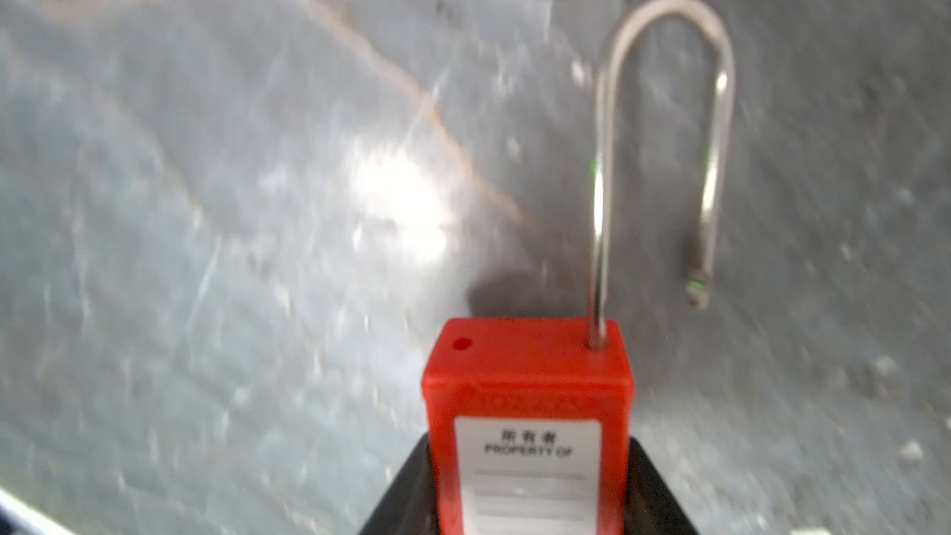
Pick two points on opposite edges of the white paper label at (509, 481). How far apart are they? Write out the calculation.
Real span ≈ 2.7 cm
Edges: (460, 480), (599, 484)
Apparent span = sqrt((599 - 460)^2 + (484 - 480)^2) = 139 px
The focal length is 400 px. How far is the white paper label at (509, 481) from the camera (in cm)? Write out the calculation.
Distance from the camera = focal length * real span / apparent span = 400 * 2.7 / 139 = 7.8 cm
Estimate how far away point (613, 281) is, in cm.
9.3
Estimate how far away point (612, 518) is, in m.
0.080
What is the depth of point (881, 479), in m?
0.111
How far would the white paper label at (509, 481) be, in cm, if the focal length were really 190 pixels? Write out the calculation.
Distance from the camera = focal length * real span / apparent span = 190 * 2.7 / 139 = 3.7 cm
